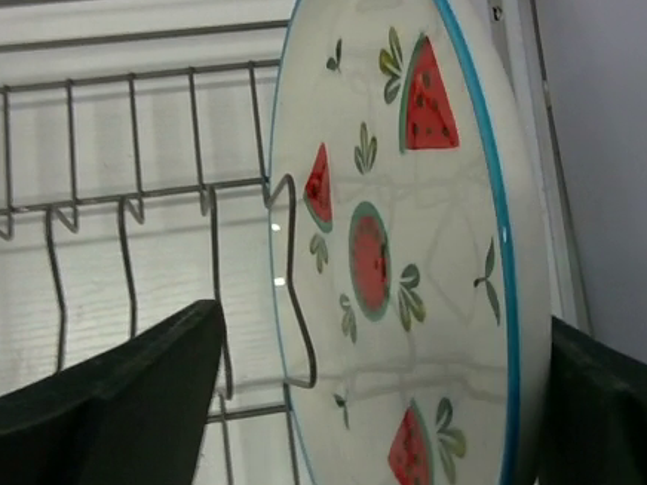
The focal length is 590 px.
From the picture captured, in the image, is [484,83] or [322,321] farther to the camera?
[322,321]

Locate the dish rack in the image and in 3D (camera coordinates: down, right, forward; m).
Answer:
[71, 175], at (-0.034, -0.128, 0.306)

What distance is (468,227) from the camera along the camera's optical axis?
0.131 metres

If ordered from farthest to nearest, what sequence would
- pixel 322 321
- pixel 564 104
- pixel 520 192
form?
pixel 564 104, pixel 322 321, pixel 520 192

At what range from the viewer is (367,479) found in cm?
20.4

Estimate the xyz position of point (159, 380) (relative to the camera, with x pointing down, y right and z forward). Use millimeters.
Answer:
(25, -30, 109)

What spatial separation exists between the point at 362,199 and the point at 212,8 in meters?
0.187

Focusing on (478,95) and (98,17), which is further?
(98,17)

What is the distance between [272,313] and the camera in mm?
297

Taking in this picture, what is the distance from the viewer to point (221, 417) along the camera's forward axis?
0.286 m

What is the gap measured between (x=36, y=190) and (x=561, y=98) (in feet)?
0.979

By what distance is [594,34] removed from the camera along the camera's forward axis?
30.2cm

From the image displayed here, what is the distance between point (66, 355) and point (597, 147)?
296 millimetres

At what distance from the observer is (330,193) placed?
0.223m

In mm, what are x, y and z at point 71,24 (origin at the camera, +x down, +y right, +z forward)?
(-118, -136, 321)

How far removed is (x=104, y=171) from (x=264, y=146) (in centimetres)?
8.3

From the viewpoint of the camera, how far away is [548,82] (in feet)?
1.158

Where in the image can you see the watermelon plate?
[396, 264]

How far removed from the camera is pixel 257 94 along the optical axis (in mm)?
316
